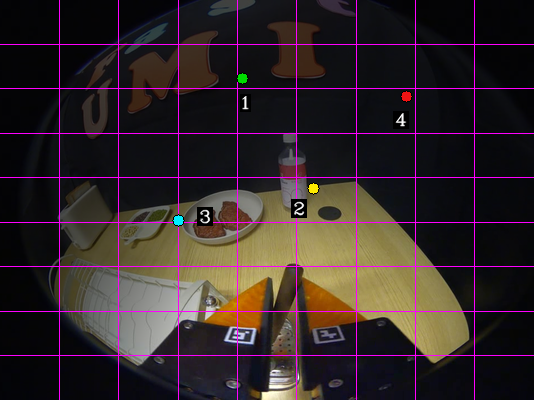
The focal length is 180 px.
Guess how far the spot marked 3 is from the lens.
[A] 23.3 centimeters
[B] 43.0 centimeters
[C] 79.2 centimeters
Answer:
B
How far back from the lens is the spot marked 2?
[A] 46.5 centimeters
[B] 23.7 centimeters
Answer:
A
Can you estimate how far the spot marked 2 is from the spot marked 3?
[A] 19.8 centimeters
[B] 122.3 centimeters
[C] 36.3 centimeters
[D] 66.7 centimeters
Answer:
C
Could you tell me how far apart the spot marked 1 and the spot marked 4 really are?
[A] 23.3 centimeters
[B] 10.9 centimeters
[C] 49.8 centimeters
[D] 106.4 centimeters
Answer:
C
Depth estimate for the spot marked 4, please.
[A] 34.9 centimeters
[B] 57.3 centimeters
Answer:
A
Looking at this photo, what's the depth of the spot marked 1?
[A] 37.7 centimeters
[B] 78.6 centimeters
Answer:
A
